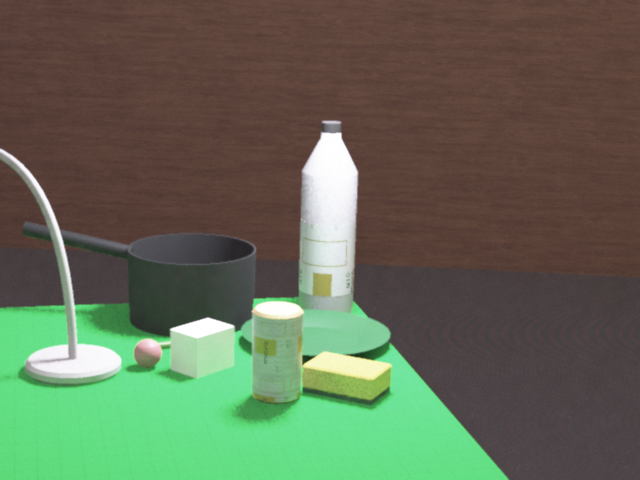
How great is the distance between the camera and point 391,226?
514.2 cm

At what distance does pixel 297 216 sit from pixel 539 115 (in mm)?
1040

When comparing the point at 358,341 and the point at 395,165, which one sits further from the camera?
the point at 395,165

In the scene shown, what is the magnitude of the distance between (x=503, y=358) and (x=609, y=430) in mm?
625

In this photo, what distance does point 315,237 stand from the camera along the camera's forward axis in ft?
6.57

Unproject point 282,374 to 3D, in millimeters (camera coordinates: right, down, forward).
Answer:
(-49, 174, 1654)

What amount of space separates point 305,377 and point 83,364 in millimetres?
305

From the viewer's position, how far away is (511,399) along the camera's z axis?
3726mm

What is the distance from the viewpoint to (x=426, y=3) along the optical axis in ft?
16.16

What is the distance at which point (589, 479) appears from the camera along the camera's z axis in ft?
10.48

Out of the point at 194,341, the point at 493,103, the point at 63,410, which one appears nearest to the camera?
the point at 63,410

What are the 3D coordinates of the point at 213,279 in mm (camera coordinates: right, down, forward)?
(-159, 59, 1908)

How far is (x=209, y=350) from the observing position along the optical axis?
1762mm

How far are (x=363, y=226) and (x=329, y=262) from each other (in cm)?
314.8

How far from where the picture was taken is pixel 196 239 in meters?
2.09

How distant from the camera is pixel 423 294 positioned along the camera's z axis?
4779 millimetres

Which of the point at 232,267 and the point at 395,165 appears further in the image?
the point at 395,165
